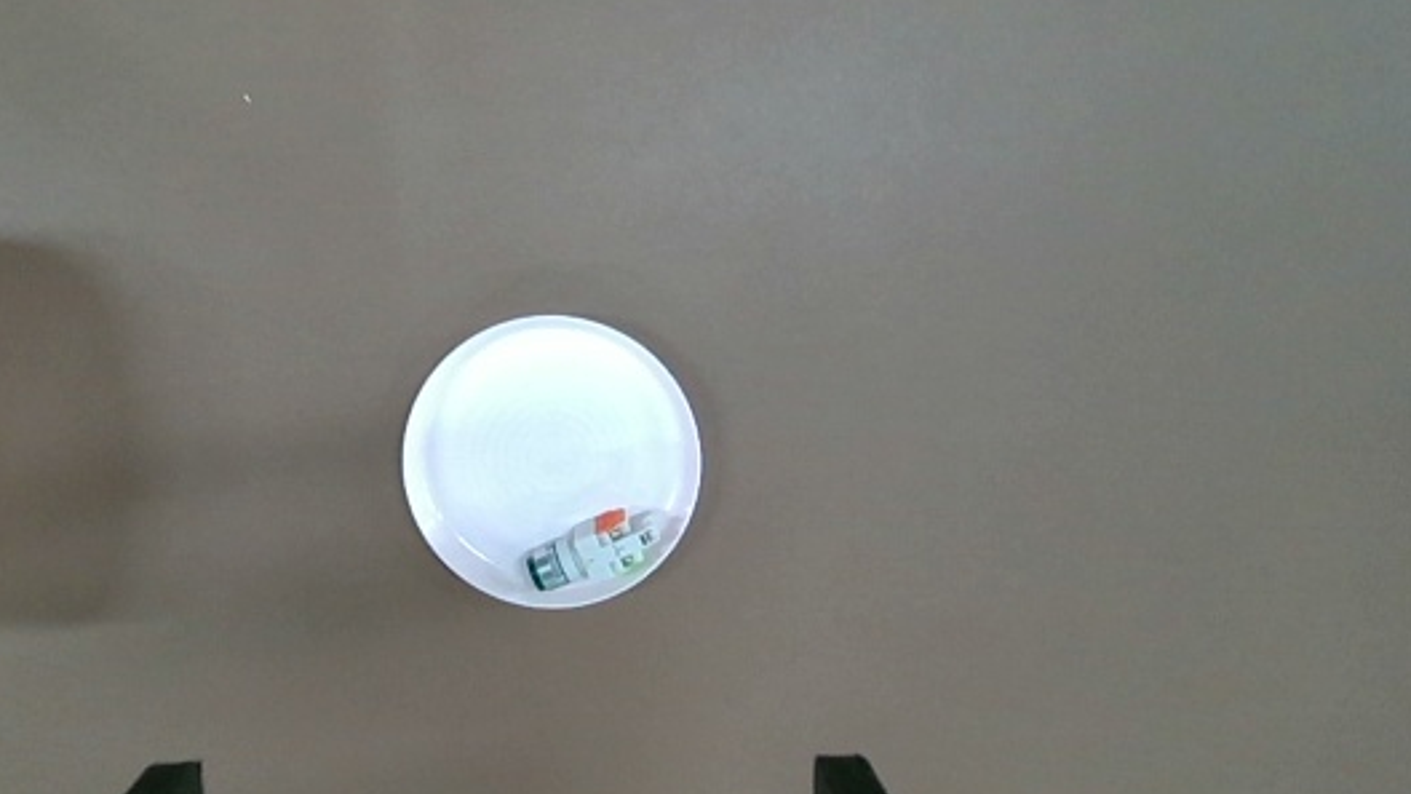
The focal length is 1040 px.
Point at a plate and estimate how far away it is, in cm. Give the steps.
Pixel: (551, 423)
Endpoints: (404, 462), (698, 462)
Span in the image = 698 - 404 = 294 px
Actual span ≈ 18.3 cm
Distance = focal length · actual span / span in the image = 1040 · 18.3 / 294 = 64.7 cm
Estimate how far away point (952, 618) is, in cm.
66.4
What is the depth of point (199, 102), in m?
0.635
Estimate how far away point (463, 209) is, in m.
0.639
